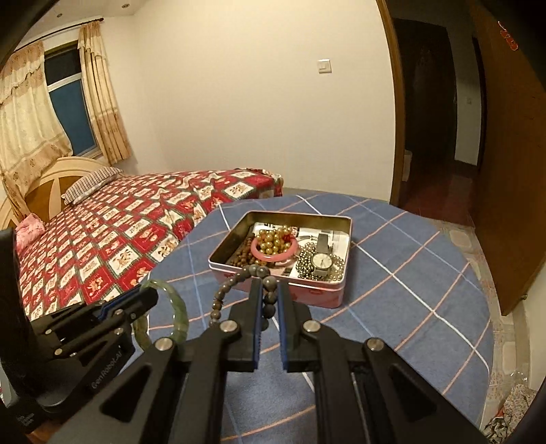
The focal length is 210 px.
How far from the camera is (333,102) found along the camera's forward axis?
1.115m

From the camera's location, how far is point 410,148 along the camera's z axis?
6.909 ft

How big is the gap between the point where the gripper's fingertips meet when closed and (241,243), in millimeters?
273

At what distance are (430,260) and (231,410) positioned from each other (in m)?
0.350

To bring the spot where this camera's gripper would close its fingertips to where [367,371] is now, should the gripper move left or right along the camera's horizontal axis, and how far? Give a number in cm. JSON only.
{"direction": "right", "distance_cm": 3.3}

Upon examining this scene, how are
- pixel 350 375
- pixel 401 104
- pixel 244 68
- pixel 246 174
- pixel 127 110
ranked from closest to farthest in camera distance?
pixel 350 375 < pixel 246 174 < pixel 401 104 < pixel 244 68 < pixel 127 110

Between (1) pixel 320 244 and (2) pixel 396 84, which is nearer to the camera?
(1) pixel 320 244

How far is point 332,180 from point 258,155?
24.80 inches

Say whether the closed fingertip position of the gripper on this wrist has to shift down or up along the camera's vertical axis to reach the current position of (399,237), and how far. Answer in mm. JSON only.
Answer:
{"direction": "up", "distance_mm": 28}

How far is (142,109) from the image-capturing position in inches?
69.04

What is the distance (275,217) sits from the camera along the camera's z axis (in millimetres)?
393

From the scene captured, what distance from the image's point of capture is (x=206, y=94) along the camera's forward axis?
1.464m

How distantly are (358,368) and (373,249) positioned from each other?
0.299 m

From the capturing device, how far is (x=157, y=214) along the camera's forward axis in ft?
1.837

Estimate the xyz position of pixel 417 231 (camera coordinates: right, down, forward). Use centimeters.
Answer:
(28.4, -0.4, 31.9)

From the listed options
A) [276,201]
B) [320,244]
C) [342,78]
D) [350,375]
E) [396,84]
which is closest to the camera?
[350,375]

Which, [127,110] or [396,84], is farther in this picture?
[127,110]

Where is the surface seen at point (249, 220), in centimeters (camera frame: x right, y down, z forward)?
(-3.3, -2.5, 41.3)

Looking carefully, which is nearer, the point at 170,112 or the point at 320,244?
the point at 320,244

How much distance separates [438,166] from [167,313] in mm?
3119

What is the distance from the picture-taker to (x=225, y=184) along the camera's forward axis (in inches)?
25.62

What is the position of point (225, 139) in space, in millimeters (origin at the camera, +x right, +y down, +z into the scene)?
(-356, -819, 1669)

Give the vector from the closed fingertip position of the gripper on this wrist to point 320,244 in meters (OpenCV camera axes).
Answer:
(0.081, -0.019, 0.184)

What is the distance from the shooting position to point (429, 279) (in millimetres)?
237

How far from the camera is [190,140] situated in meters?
1.846

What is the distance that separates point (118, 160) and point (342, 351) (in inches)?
94.53

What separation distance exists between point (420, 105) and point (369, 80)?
1662 millimetres
